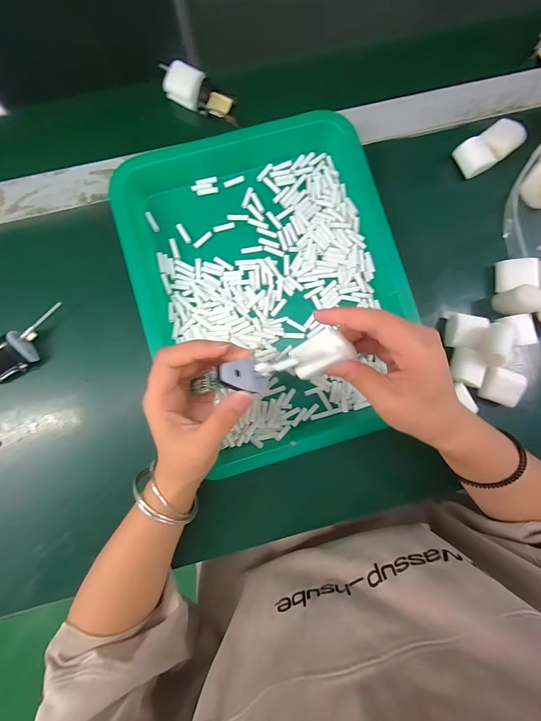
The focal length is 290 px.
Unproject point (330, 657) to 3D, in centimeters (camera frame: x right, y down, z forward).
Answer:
(3.9, 19.3, 18.7)

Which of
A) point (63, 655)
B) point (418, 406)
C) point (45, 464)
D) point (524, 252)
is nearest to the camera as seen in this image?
point (418, 406)

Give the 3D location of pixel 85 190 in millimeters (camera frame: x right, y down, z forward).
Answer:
(-206, -189, 320)

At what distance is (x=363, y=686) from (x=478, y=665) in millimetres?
65

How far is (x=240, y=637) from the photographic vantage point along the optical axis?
0.758ft

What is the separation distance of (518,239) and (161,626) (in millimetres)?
524

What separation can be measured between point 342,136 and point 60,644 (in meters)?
0.521

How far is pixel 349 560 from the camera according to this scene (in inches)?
10.00

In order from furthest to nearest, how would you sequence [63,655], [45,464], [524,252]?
1. [524,252]
2. [45,464]
3. [63,655]

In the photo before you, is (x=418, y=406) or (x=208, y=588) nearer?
(x=418, y=406)

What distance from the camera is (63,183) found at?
1.055 ft

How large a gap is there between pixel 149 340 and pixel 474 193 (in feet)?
1.297

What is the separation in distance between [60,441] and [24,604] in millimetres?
152

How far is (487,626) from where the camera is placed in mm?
168

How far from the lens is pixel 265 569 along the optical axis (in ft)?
0.925

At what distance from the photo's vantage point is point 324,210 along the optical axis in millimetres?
315

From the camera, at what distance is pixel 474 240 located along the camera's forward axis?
0.333 meters

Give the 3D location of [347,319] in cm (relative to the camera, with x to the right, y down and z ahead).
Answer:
(4.9, -2.6, 18.2)

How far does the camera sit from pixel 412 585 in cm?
21.1

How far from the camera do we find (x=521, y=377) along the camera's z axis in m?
0.295

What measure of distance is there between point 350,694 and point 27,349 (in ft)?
1.241

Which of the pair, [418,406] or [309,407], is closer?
[418,406]

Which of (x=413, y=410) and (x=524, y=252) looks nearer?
(x=413, y=410)
